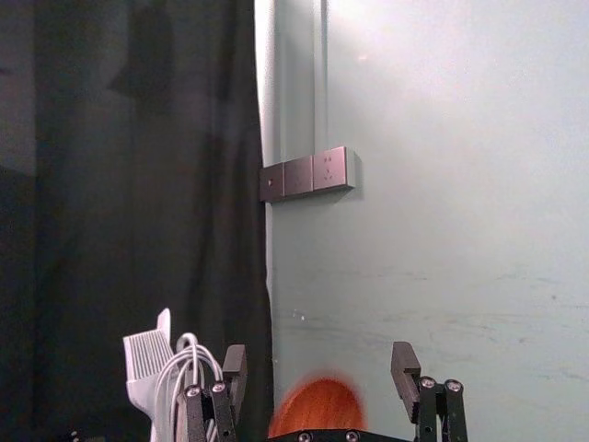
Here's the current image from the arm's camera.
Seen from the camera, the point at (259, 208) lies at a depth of 94.7 centimeters.
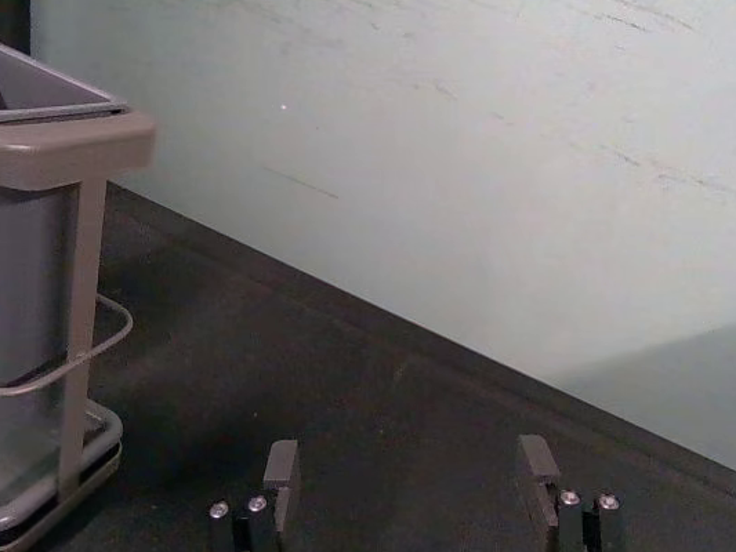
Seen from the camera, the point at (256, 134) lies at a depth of 74.7 centimeters.
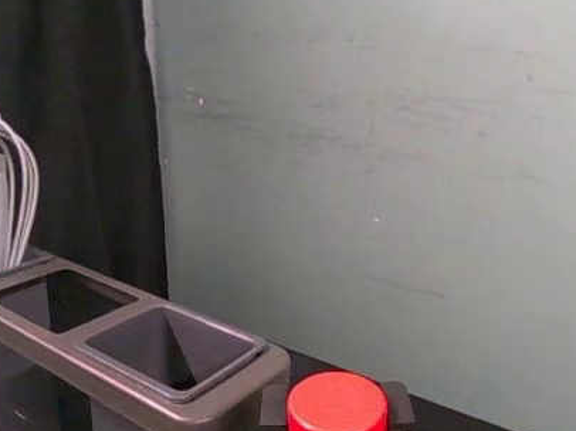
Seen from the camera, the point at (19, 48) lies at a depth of 82.7 centimeters.
